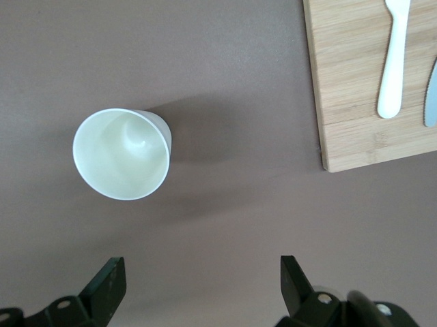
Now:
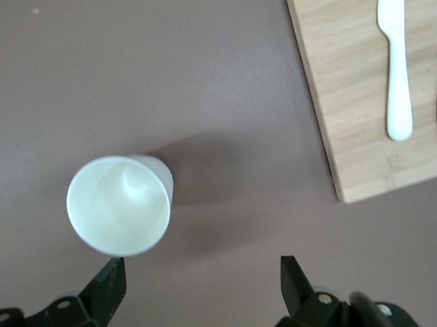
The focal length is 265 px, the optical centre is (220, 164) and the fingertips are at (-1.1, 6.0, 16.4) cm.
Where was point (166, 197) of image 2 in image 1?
[167, 150]
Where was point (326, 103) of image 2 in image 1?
[323, 75]
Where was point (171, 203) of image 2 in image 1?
[170, 156]
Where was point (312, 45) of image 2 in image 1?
[318, 16]
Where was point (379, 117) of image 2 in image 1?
[371, 94]
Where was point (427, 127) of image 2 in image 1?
[414, 108]
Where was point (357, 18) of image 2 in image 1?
out of view
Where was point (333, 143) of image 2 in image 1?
[325, 115]
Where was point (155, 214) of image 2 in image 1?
[154, 165]
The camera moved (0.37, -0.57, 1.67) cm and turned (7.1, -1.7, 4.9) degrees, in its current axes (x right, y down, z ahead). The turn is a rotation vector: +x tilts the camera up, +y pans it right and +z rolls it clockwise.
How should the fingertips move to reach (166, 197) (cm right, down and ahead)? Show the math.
In image 1: (167, 150)
Lens distortion: small
Without the rotation = (167, 150) rotated by (-7.1, 1.7, -4.9) degrees = (175, 187)
Shift in y = 187 − 197 = -10 px
Pixels from centre = 187 − 164 = 23 px
Depth = (focal length × move down − pixels from centre × move ahead) / shift = (265 × (-0.57) − 23 × 1.67) / (-10) = (-151.05 − 38.41) / (-10) = -189.46 / (-10) = 18.9 cm
Right of the camera = (x − centre x) × depth / focal length = (166 − 220) × 18.9 / 265 = -3.9 cm
Down from the camera = (y − centre y) × depth / focal length = (197 − 164) × 18.9 / 265 = 2.4 cm
From the fingertips = (right, down, depth) − fingertips = (-3.9, 2.4, 18.9) − (-1.1, 6.0, 16.4) = (-2.8, -3.6, 2.5) cm
Is that point where the fingertips would close? no
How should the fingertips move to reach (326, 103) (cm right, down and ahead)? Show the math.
In image 1: (323, 75)
Lens distortion: small
Without the rotation = (323, 75) rotated by (-7.1, 1.7, -4.9) degrees = (322, 101)
Shift in x = 322 − 326 = -4 px, too small to triangulate
Estimated depth ≈ 24.7 cm
Right of the camera ≈ 10.0 cm
Down from the camera ≈ -5.8 cm
From the fingertips = (right, down, depth) − fingertips = (10.0, -5.8, 24.7) − (-1.1, 6.0, 16.4) = (11.1, -11.8, 8.3) cm
Is that point where the fingertips would close? no
